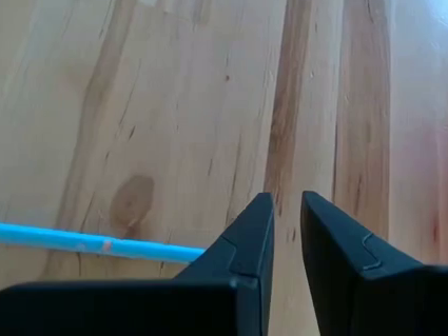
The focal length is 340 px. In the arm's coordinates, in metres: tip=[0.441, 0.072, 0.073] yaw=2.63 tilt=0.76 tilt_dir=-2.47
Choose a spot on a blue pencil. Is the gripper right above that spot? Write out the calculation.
Blue pencil: at (46, 236)
Going straight down, the gripper lands at: (222, 228)
Error right in the image ≈ -0.078 m
Error up in the image ≈ -0.007 m
Image right, in the arm's axes = (cos(yaw), sin(yaw)) = (cos(2.63), sin(2.63)) = (-0.872, 0.490)
Image up, in the arm's axes = (-sin(yaw), cos(yaw)) = (-0.490, -0.872)
Move = error right * image right + error up * image up = -0.078 * (-0.872, 0.490) + (-0.007) * (-0.490, -0.872) = (0.071, -0.032) m
Target = tip + move = (0.441, 0.072) + (0.071, -0.032) = (0.512, 0.040) m
Distance to move = sqrt(0.071^2 + (-0.032)^2) = 0.078 m
Lined up (within 0.02 m)? 0.078 >= 0.02, so no
